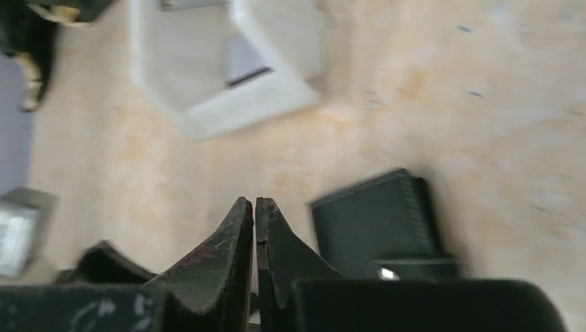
[request] how about the spot at pixel <32, 10>, is it farther than 0.9 m from the camera
[reply] No
[request] What distance is the spot at pixel <190, 229> from the camera at? Tell me briefly.
[reply] Looks like 0.376 m.
[request] Could you estimate how far the spot at pixel <527, 172> is from the camera? Tell me briefly.
[reply] Approximately 0.200 m.
[request] How far away from the viewer does the spot at pixel <77, 83> sit? Tell me briefly.
[reply] 0.569 m, roughly.
[request] Less than 0.1 m between the lens and the spot at pixel <317, 129>?
[reply] No
[request] How far into the scene is the spot at pixel <384, 172>, counting from the camera? Tell me briefly.
[reply] 0.249 m from the camera.
[request] Straight-line distance, the spot at pixel <205, 14> to the spot at pixel <527, 172>? Tell me briefly.
[reply] Around 0.251 m.
